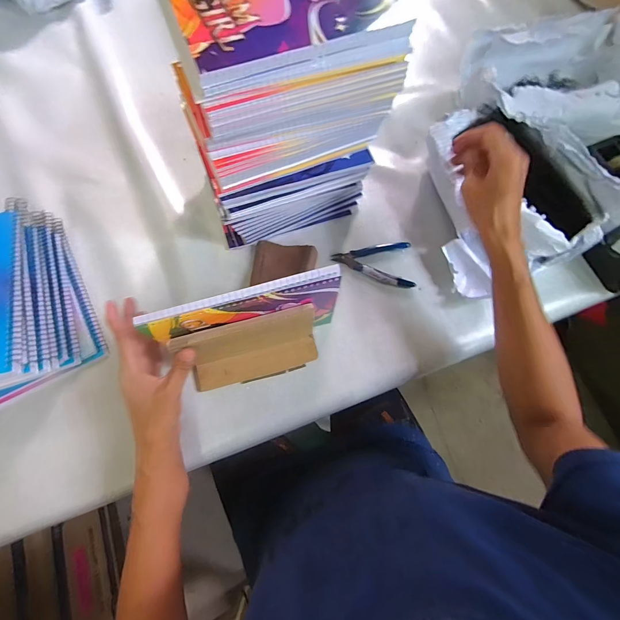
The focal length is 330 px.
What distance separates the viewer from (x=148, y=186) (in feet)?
1.693

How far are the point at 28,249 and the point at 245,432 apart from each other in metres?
0.362

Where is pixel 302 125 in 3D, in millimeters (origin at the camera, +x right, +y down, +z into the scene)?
(-8, -187, 334)

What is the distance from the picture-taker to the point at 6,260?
15.07 inches

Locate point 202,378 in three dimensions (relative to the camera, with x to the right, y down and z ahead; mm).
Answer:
(-139, 89, 424)

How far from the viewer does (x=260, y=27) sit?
27.7 centimetres

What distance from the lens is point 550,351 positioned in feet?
1.158

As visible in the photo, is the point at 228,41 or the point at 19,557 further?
the point at 19,557

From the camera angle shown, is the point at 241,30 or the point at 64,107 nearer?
the point at 241,30

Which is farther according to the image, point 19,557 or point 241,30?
point 19,557

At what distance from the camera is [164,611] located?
0.324 metres

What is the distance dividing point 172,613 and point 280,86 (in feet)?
1.696

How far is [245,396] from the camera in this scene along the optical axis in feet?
1.406

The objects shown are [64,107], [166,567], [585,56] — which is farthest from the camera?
[585,56]

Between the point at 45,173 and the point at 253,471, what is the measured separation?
0.561m

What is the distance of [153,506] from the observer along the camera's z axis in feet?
1.089

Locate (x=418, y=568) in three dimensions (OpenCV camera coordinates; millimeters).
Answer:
(75, 178, 227)

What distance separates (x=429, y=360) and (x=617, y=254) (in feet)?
1.004

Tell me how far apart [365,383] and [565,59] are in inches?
28.89

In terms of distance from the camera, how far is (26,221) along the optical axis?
1.434 ft

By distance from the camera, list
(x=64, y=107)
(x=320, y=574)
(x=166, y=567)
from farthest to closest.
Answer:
1. (x=64, y=107)
2. (x=166, y=567)
3. (x=320, y=574)

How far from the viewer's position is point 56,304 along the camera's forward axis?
1.408 feet

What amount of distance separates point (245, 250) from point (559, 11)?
0.804 meters
